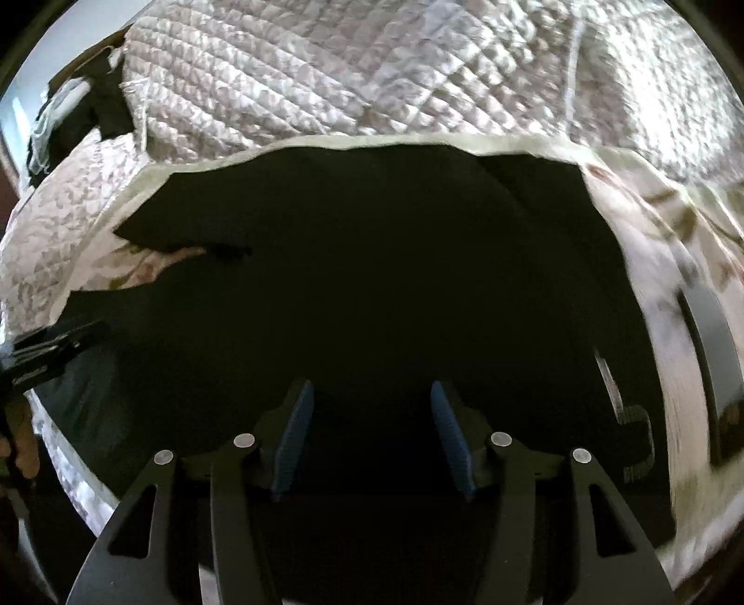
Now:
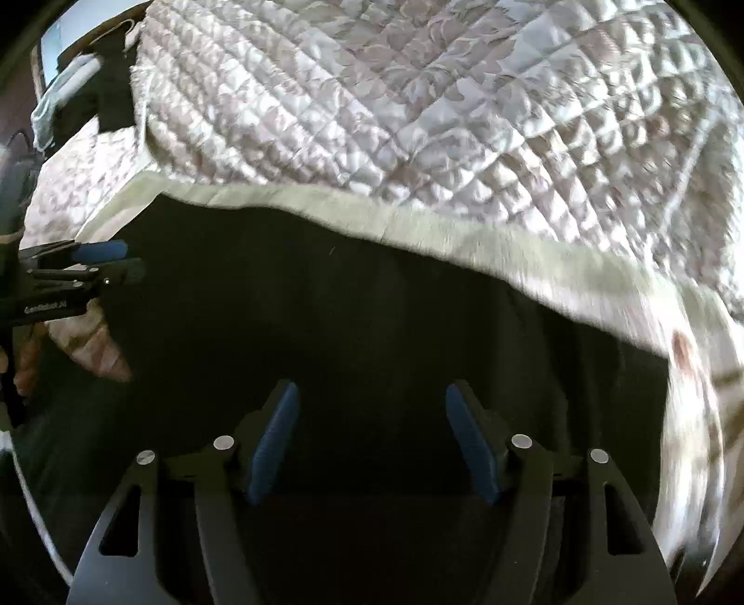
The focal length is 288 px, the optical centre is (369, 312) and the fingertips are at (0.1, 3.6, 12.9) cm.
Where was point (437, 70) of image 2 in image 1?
[379, 46]
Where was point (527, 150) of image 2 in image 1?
[448, 83]
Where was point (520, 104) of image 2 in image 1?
[436, 54]
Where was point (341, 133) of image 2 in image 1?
[319, 99]
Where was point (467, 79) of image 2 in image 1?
[399, 47]
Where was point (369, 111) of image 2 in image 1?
[337, 81]
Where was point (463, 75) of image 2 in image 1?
[396, 46]
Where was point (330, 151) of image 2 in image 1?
[312, 113]
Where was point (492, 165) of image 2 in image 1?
[427, 99]
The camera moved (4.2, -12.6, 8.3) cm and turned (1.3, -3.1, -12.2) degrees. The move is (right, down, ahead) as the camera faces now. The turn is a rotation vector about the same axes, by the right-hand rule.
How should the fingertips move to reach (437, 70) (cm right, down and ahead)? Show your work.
Same point in image 1: (379, 46)
Lens distortion: too large to triangulate
Depth by eye ~ 18.6 cm
Right of the camera ~ 6.2 cm
Down from the camera ~ -21.9 cm
Offset = (right, down, depth) - fingertips = (6.2, -21.9, 18.6) - (0.1, 3.6, 12.9) = (6.1, -25.5, 5.7) cm
Between the fingers? no
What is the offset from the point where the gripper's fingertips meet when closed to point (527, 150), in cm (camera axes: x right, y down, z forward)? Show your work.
Same point in image 1: (448, 83)
Lens distortion: too large to triangulate
Depth by eye ~ 20.9 cm
Right of the camera ~ 14.8 cm
Down from the camera ~ -15.3 cm
Offset = (right, down, depth) - fingertips = (14.8, -15.3, 20.9) - (0.1, 3.6, 12.9) = (14.7, -18.9, 8.0) cm
Between the fingers? no
